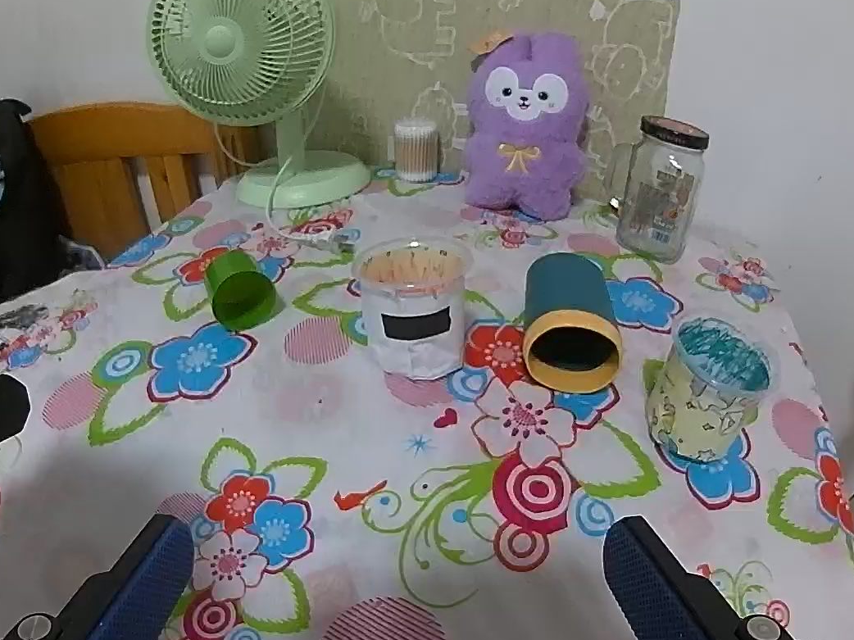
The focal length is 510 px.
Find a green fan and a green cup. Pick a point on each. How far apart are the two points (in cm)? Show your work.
Green fan: pixel (243, 11), depth ≈ 37.6 cm
Green cup: pixel (243, 297), depth ≈ 39.8 cm
Difference in the image plane ≈ 28.7 cm
Depth difference = 39.8 − 37.6 = 2.2 cm
Straight-line distance = √(difference in the image plane² + depth difference²) = √(28.7² + 2.2²) = 28.8 cm
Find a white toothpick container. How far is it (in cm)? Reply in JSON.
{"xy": [416, 133], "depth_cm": 57.3}
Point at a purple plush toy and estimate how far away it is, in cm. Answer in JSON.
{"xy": [525, 160], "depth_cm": 49.1}
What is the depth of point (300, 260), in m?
0.467
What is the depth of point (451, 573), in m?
0.236
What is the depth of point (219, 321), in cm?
38.9
